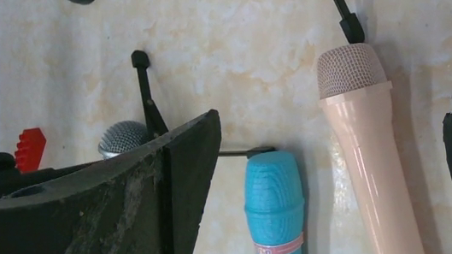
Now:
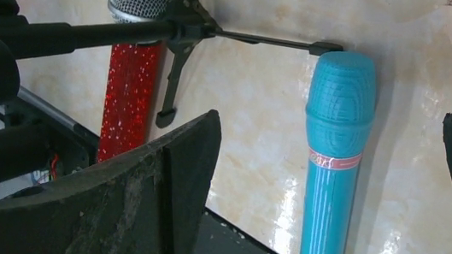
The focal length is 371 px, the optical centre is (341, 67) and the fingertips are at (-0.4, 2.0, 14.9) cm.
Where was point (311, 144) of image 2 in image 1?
[253, 237]
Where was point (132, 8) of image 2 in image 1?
[116, 148]
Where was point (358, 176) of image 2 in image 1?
out of view
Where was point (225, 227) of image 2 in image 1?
out of view
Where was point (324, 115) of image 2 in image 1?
[257, 209]
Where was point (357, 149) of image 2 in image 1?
[291, 235]
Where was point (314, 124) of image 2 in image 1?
[252, 218]
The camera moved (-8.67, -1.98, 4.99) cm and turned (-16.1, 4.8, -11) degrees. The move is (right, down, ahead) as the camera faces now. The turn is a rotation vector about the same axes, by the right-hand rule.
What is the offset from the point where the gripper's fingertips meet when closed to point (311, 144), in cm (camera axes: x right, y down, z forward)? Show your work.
In image 1: (253, 237)
Lens distortion: small
With the camera's turn undone = (253, 237) rotated by (16.1, -4.8, 11) degrees = (208, 105)
Disparity in x = 208 − 311 = -103 px
Pixels from centre = 208 − 341 = -133 px
Depth = (focal length × move right − pixels from centre × move ahead) ÷ disparity = (371 × (-8.67) − (-133) × 4.99) ÷ (-103) = (-3216.57 − (-663.67)) ÷ (-103) = -2552.9 ÷ (-103) = 24.8 cm
Right of the camera = (x − centre x) × depth ÷ focal length = (311 − 341) × 24.8 ÷ 371 = -2.0 cm
Down from the camera = (y − centre y) × depth ÷ focal length = (144 − 67) × 24.8 ÷ 371 = 5.1 cm
Offset = (right, down, depth) − fingertips = (-2.0, 5.1, 24.8) − (-0.4, 2.0, 14.9) = (-1.6, 3.1, 9.9) cm
Would the fingertips close on that exact spot? no
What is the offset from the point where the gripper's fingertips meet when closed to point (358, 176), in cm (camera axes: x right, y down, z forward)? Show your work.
In image 1: out of view, so can't triangulate
Depth by eye ≈ 27.5 cm
Right of the camera = (x − centre x) × depth ÷ focal length = (358 − 341) × 27.5 ÷ 371 = 1.3 cm
Down from the camera = (y − centre y) × depth ÷ focal length = (176 − 67) × 27.5 ÷ 371 = 8.1 cm
Offset = (right, down, depth) − fingertips = (1.3, 8.1, 27.5) − (-0.4, 2.0, 14.9) = (1.7, 6.1, 12.6) cm
Would the fingertips close on that exact spot? no
